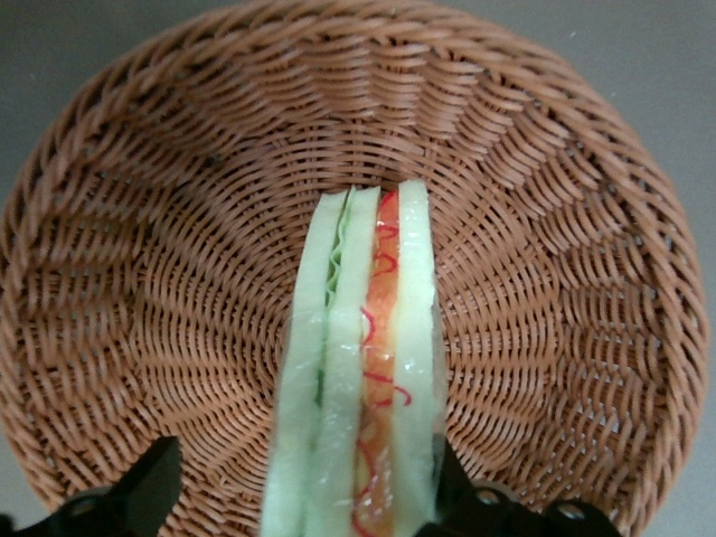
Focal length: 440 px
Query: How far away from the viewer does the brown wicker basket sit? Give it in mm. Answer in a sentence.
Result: The camera is 207 mm from the brown wicker basket.
